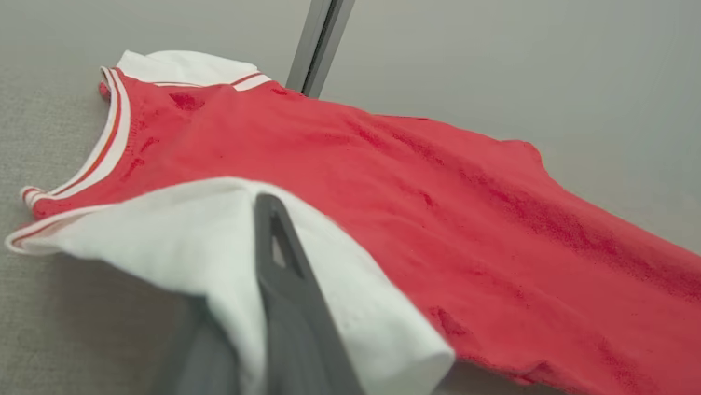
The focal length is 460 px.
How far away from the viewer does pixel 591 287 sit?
0.32 m

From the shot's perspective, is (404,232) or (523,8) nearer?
(404,232)

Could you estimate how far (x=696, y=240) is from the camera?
1.618ft

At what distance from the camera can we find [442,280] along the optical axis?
0.876ft

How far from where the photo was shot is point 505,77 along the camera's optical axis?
85.9 cm

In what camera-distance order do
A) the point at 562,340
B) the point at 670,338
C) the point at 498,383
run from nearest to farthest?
1. the point at 498,383
2. the point at 562,340
3. the point at 670,338

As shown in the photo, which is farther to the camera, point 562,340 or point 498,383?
point 562,340

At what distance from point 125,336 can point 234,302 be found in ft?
0.45

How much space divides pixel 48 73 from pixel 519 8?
717mm

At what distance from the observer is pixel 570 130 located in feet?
3.21

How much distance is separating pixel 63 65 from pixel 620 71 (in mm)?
938

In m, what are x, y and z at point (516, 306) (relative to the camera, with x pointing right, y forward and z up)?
(0.089, 0.272, -0.060)

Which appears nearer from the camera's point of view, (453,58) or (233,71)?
(233,71)

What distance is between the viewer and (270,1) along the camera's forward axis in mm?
653

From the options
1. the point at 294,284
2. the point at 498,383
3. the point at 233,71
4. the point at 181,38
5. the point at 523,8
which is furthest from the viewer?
the point at 523,8

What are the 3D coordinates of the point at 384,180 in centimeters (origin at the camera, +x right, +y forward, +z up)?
(2.3, 33.9, 1.2)

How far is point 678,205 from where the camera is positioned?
568 mm

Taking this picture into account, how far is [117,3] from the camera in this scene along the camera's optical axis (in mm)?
588

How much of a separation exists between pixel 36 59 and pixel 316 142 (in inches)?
9.95

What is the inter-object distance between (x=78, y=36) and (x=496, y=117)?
2.416 ft

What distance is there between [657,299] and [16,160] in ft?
1.31

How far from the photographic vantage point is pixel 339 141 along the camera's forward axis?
1.160 ft

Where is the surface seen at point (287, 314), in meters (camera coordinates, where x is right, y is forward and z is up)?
(-0.009, 0.068, -0.018)
